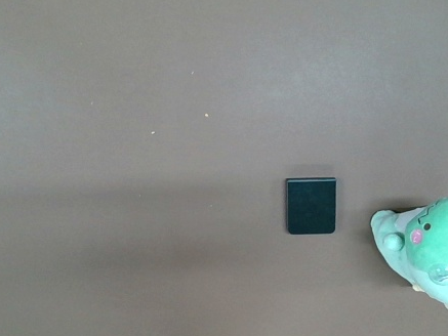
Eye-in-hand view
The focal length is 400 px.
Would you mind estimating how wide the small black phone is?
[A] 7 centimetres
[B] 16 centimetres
[A] 7 centimetres

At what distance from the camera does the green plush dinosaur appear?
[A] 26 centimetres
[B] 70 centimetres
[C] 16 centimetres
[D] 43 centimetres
[D] 43 centimetres

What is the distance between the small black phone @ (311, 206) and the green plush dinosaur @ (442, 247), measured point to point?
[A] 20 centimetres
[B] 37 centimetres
[A] 20 centimetres

